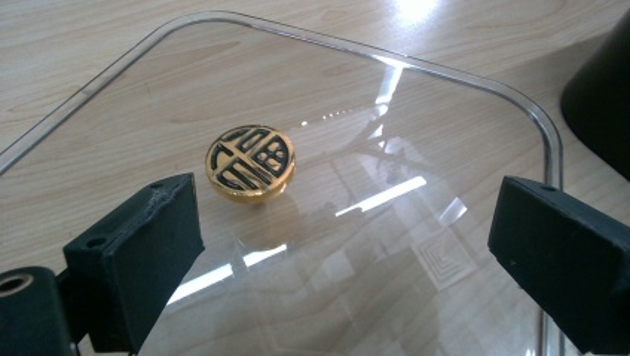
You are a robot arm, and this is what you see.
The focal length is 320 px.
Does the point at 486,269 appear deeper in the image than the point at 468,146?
No
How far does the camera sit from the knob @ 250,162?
Approximately 4.7 inches
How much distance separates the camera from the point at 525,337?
Approximately 4.6 inches
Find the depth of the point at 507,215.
Approximately 3.4 inches
